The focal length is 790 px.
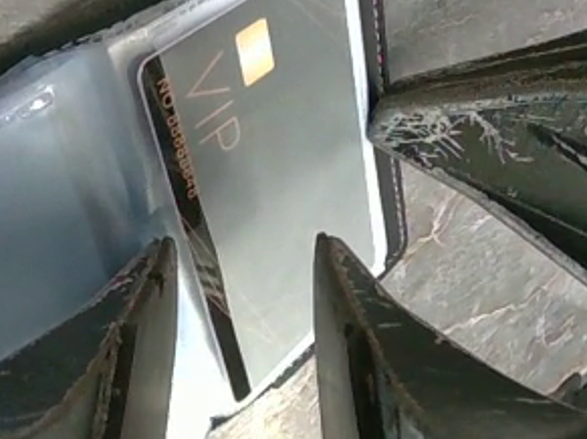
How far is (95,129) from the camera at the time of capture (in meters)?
0.132

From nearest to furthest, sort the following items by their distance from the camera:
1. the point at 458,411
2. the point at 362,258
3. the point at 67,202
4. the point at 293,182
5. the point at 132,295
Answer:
1. the point at 458,411
2. the point at 132,295
3. the point at 67,202
4. the point at 293,182
5. the point at 362,258

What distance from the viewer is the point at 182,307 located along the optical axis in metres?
0.162

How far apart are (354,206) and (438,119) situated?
30mm

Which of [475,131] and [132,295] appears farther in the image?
[475,131]

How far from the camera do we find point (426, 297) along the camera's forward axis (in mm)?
249

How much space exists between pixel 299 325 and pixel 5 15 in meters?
0.101

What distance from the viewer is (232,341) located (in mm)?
170

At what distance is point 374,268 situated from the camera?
0.702 feet

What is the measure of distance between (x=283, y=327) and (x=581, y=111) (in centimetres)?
8.0

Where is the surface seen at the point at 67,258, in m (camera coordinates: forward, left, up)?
(0.137, 0.040, -0.007)

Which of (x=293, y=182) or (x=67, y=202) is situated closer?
(x=67, y=202)

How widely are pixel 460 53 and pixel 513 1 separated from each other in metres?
0.026

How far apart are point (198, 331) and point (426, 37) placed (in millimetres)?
94

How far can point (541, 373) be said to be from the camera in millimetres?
347

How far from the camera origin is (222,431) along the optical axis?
0.195 metres

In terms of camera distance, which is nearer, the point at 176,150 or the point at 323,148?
the point at 176,150

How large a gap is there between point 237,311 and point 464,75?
0.073m

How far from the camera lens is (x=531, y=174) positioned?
0.179m

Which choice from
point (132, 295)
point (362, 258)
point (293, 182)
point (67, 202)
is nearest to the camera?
point (132, 295)

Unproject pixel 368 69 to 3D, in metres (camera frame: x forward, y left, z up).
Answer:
(0.179, -0.017, 0.034)

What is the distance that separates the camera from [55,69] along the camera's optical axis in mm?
123

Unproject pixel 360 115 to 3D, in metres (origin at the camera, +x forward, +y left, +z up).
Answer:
(0.183, -0.015, 0.024)
